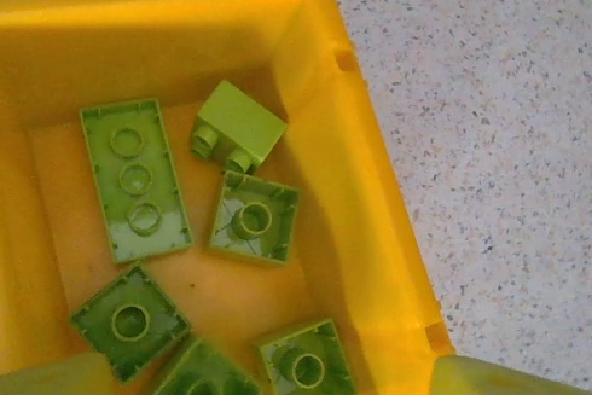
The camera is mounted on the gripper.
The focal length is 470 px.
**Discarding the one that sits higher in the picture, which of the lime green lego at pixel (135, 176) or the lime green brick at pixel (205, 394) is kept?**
the lime green brick

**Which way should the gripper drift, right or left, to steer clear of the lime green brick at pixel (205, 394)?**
right

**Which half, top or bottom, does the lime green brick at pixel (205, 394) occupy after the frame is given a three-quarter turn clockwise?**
bottom

